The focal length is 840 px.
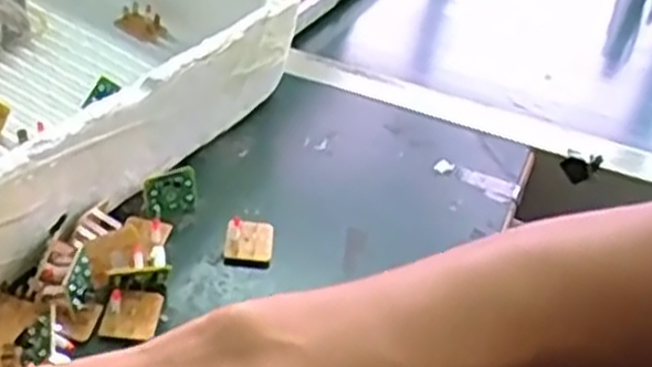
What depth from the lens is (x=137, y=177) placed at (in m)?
0.449

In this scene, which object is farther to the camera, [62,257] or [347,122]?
[347,122]

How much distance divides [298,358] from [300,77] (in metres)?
0.364

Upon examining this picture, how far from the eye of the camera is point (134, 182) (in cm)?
44.6

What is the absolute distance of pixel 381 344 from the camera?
0.267m

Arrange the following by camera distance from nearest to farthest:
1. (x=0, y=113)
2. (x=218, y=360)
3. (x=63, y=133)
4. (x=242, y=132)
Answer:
(x=218, y=360)
(x=63, y=133)
(x=0, y=113)
(x=242, y=132)

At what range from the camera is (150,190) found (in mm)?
448

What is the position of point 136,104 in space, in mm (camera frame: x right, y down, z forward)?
(-92, -38, 408)

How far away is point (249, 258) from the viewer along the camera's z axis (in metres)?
0.432

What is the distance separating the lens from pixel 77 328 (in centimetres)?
37.9

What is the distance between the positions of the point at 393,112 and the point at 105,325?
0.273 m

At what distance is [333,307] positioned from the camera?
27.4cm

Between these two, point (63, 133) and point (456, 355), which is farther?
point (63, 133)

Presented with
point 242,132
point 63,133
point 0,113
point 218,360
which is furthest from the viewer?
point 242,132

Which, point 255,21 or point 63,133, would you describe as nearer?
point 63,133

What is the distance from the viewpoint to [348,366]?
10.22 inches

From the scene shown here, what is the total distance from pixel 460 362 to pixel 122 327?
173mm

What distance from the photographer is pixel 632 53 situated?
105.7 cm

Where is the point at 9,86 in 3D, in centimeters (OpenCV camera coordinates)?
(-18.6, -5.7, 49.1)

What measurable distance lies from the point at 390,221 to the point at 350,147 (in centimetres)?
6.9

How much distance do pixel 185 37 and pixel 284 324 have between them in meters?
0.349

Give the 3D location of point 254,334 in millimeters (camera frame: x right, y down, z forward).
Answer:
(-22, 47, 260)

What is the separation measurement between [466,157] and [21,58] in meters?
0.285
